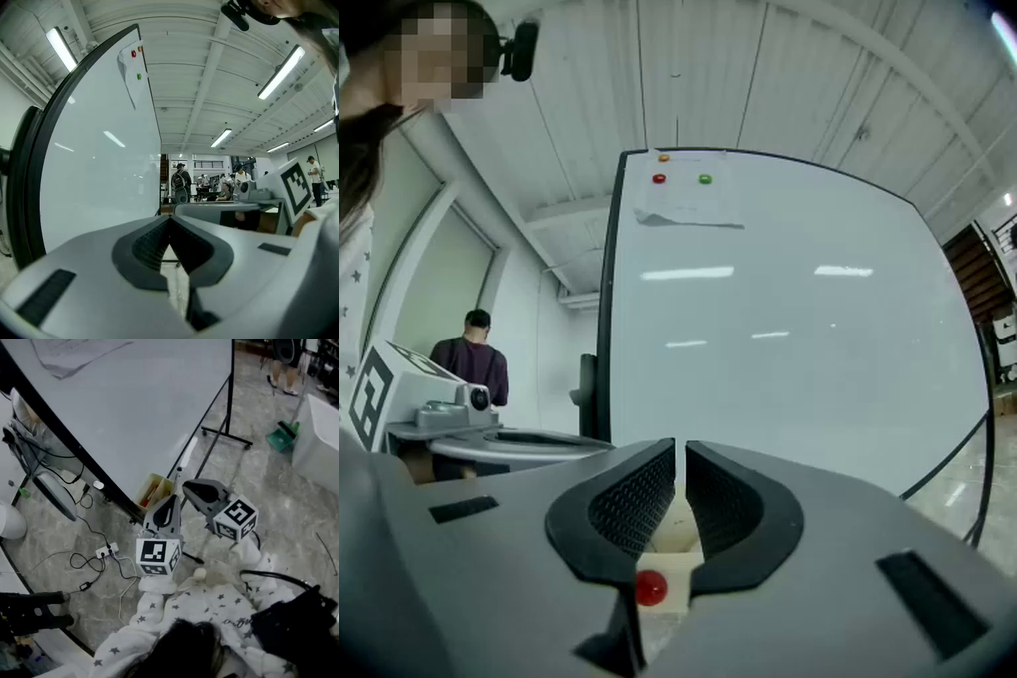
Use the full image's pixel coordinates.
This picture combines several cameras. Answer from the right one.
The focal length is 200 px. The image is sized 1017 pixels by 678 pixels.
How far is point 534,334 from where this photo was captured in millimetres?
1899

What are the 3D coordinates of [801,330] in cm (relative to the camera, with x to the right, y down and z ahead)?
(18.8, -1.3, 28.0)

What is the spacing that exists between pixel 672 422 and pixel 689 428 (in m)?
0.02

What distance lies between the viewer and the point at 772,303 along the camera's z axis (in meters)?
0.29

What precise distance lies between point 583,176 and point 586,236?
0.62m

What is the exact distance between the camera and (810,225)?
346mm

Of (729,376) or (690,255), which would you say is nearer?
(729,376)

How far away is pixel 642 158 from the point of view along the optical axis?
0.40 metres

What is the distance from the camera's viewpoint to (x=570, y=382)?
8.567 feet

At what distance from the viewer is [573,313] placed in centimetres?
271.7

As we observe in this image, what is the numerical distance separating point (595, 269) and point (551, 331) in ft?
3.02

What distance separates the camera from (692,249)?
0.32m

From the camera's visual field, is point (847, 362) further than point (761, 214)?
No

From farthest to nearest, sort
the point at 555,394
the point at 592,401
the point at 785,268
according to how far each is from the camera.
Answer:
the point at 555,394 → the point at 785,268 → the point at 592,401

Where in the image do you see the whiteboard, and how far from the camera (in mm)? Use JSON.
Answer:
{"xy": [783, 331], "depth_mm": 279}

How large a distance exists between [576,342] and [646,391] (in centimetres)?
277.0

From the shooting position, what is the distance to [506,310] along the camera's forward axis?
1.49 metres

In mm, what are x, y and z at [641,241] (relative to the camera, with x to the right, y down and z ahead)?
(-62, -168, 321)
